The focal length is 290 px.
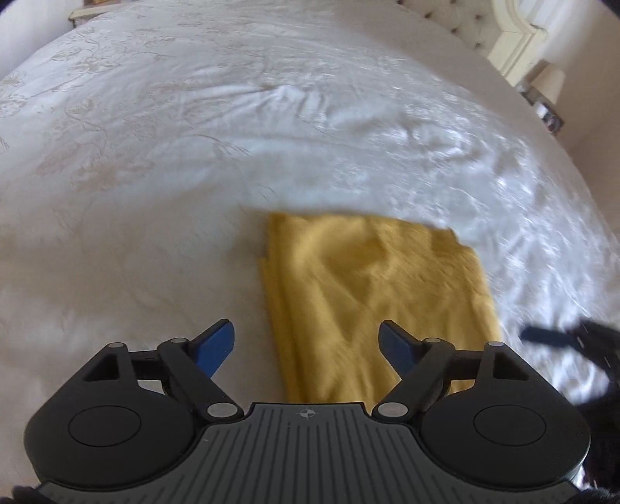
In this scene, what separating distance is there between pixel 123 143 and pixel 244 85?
0.179 meters

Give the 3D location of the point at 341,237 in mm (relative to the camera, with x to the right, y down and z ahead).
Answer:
(27, -17, 232)

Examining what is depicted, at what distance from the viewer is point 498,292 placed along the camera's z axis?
0.280m

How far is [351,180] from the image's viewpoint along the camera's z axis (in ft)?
0.930

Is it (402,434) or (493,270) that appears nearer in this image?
(402,434)

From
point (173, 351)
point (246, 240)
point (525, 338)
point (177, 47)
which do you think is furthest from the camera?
point (177, 47)

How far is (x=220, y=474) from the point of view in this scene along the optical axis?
1.52 inches

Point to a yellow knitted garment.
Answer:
[371, 295]

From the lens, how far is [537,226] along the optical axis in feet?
1.292

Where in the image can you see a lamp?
[550,81]

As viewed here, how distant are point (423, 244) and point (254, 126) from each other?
0.213 metres

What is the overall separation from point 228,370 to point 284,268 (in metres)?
0.079

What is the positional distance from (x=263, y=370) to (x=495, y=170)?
0.518 m

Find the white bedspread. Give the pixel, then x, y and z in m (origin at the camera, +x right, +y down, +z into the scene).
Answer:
(194,136), at (-0.115, -0.125, 0.258)

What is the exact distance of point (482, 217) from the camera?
333mm

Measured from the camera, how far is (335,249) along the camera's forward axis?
0.226m

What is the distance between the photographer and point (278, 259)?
204 millimetres

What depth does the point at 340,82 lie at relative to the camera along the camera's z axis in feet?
1.353

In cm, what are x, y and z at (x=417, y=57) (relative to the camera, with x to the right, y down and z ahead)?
(35.0, -64.0, 70.1)

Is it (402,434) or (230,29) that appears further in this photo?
(230,29)
